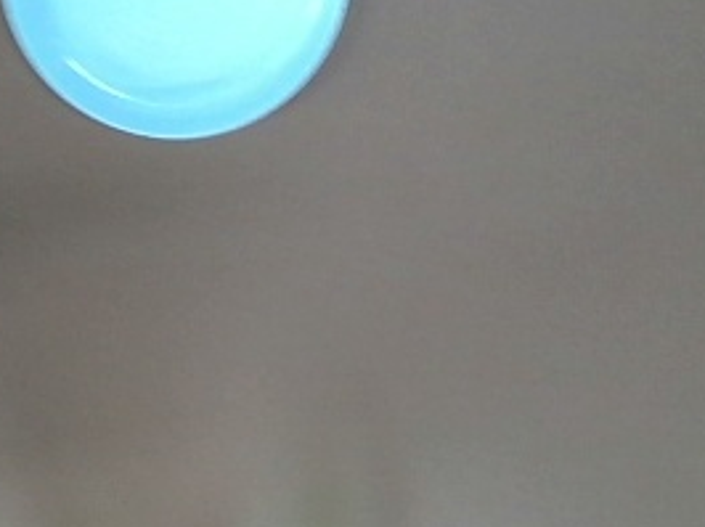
camera proximity pixel (200, 17) vs pixel (6, 493): Pixel (200, 17)
farther-by pixel (375, 454) vs pixel (679, 22): 95 millimetres
range pixel (223, 41) to pixel (200, 17): 19 millimetres
est. distance pixel (345, 128) to pixel (375, 454): 230 millimetres
